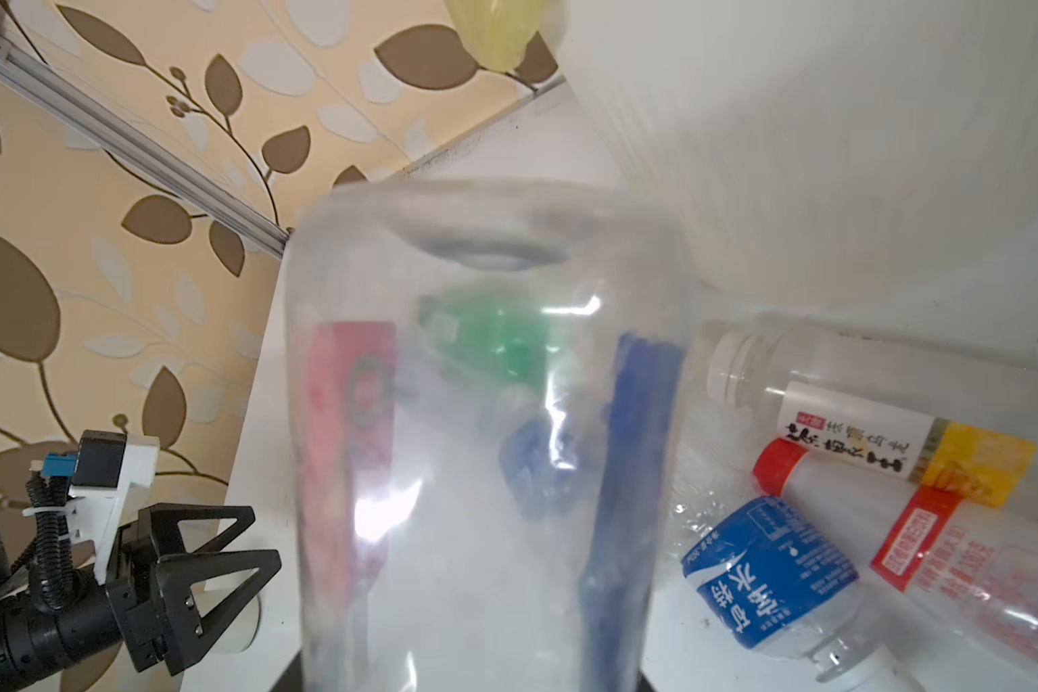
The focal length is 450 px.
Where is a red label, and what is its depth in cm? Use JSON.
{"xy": [917, 552], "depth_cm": 19.5}
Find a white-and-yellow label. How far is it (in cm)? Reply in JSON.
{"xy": [888, 438], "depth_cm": 20.8}
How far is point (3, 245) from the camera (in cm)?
54.4
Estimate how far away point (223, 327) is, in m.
0.745
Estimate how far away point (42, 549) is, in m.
0.276
